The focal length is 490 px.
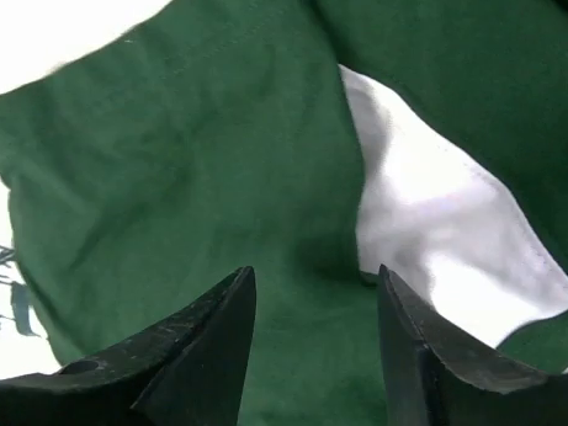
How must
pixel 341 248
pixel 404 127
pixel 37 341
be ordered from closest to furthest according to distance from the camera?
pixel 404 127 < pixel 341 248 < pixel 37 341

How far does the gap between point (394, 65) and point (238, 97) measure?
5.9 centimetres

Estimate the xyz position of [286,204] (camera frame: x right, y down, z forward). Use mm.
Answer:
(1, -3, 180)

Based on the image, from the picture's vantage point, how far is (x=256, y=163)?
182 millimetres

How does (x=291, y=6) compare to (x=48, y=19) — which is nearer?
(x=291, y=6)

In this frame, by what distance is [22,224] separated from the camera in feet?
0.804

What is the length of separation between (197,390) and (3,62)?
0.206 meters

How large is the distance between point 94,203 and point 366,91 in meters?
0.132

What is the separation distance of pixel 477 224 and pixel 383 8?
0.075 m

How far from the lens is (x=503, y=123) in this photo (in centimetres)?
13.3

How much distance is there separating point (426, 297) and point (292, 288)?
5.0cm

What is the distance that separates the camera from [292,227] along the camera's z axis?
18.2cm

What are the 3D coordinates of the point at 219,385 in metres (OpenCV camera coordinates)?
(-0.014, 0.038, 0.108)

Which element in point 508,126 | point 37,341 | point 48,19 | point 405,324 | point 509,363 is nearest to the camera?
point 509,363

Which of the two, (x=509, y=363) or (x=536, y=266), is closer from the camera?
(x=509, y=363)

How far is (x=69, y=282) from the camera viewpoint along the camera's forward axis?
0.247 metres

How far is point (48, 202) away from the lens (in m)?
0.230

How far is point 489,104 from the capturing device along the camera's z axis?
0.132 m

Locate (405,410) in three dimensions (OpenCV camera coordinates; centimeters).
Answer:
(2.3, 3.7, 8.8)

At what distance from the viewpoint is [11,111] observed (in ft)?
0.715

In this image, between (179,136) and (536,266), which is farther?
(179,136)

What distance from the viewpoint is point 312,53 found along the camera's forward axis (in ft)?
0.518
